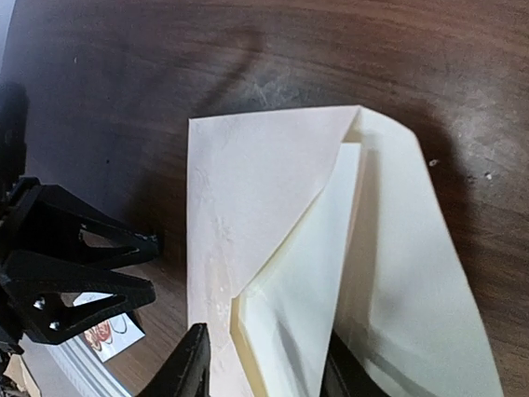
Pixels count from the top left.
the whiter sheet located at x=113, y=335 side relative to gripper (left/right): left
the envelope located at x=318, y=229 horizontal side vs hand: right
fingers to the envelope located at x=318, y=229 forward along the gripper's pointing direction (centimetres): 3.5
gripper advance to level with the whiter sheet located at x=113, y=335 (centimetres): 9.0
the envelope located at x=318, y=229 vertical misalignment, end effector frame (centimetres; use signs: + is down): -2.0
